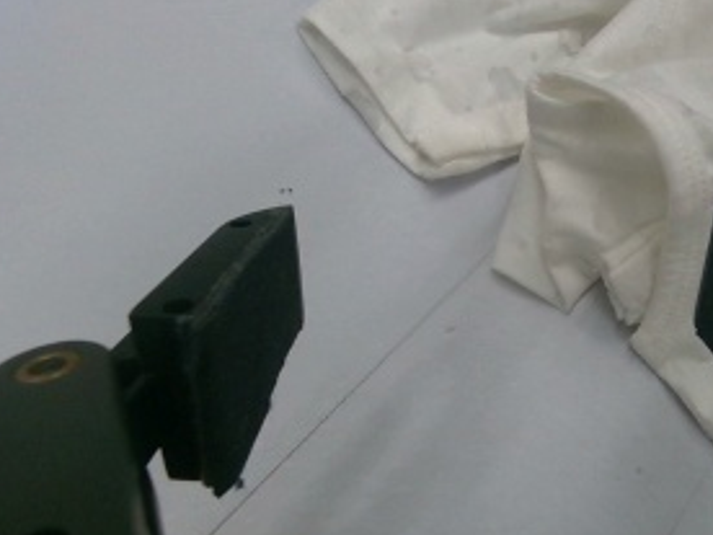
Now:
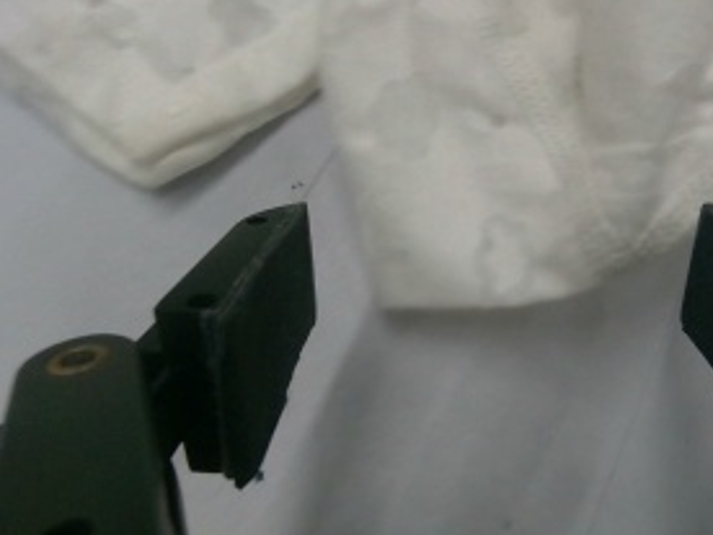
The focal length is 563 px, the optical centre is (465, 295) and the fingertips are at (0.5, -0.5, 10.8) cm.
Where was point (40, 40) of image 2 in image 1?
[378, 65]
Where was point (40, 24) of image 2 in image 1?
[380, 55]
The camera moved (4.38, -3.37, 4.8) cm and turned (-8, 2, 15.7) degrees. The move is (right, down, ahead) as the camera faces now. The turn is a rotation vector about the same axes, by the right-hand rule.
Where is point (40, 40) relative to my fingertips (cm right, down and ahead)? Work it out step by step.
Same point in image 1: (378, 65)
Lens distortion: small
Corrected for the turn = (378, 65) rotated by (8, -2, -15.7) degrees = (276, 4)
Parallax in x = 276 − 40 = 236 px
Pixels from centre = 276 − 465 = -189 px
Depth = (focal length × move right − pixels from centre × move ahead) ÷ parallax = (563 × 4.38 − (-189) × 4.8) ÷ 236 = (2465.94 − (-907.2)) ÷ 236 = 3373.14 ÷ 236 = 14.3 cm
Right of the camera ≈ -10.9 cm
Down from the camera ≈ -6.6 cm
Offset = (right, down, depth) − fingertips = (-10.9, -6.6, 14.3) − (0.5, -0.5, 10.8) = (-11.4, -6.1, 3.5) cm
Would the fingertips close on that exact spot? no
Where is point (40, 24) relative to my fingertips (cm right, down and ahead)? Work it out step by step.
Same point in image 1: (380, 55)
Lens distortion: small
Corrected for the turn = (380, 55) rotated by (8, -2, -15.7) degrees = (275, -7)
Parallax in x = 275 − 40 = 235 px
Pixels from centre = 275 − 465 = -190 px
Depth = (focal length × move right − pixels from centre × move ahead) ÷ parallax = (563 × 4.38 − (-190) × 4.8) ÷ 235 = (2465.94 − (-912)) ÷ 235 = 3377.94 ÷ 235 = 14.4 cm
Right of the camera = (x − centre x) × depth ÷ focal length = (40 − 465) × 14.4 ÷ 563 = -10.9 cm
Down from the camera = (y − centre y) × depth ÷ focal length = (24 − 295) × 14.4 ÷ 563 = -6.9 cm
Offset = (right, down, depth) − fingertips = (-10.9, -6.9, 14.4) − (0.5, -0.5, 10.8) = (-11.4, -6.4, 3.6) cm
Would the fingertips close on that exact spot? no
